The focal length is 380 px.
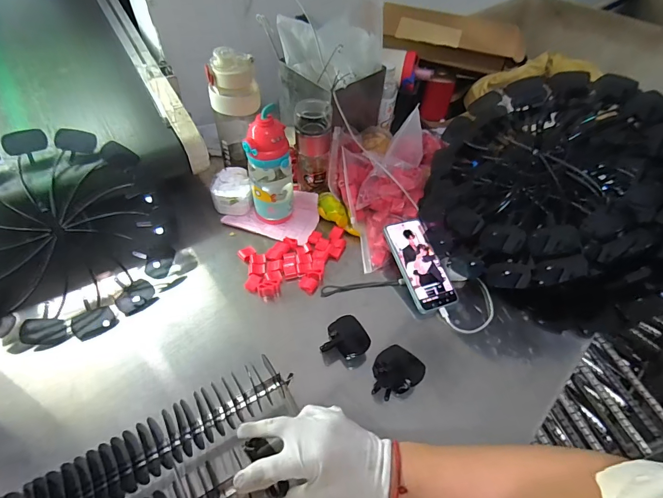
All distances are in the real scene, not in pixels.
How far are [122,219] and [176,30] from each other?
406 millimetres

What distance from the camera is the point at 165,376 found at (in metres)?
0.535

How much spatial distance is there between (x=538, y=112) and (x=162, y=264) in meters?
0.733

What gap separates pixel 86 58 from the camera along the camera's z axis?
0.723 metres

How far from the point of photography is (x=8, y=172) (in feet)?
1.916

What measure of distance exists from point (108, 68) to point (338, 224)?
533 mm

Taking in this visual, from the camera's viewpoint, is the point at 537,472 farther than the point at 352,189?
No

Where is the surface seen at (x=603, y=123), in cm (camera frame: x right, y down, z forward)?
(43.4, -20.1, 60.0)

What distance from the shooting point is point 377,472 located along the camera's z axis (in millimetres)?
350

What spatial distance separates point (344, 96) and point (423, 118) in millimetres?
234

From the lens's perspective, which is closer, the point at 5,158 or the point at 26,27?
the point at 5,158

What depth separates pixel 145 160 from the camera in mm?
646

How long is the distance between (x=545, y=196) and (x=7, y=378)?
82.6cm

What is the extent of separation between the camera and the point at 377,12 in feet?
2.251

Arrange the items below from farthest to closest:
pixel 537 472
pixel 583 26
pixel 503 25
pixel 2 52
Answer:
pixel 583 26, pixel 503 25, pixel 2 52, pixel 537 472

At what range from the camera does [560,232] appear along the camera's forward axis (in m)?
0.602

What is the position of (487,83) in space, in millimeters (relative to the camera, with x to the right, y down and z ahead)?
(334, -354, 805)

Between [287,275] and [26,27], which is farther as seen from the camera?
[26,27]

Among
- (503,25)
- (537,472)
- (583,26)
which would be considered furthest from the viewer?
(583,26)

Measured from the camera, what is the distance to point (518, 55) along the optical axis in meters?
0.815

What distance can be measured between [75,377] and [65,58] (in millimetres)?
591

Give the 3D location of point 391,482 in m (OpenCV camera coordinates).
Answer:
(0.056, 0.215, 0.346)

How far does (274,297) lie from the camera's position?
0.623m
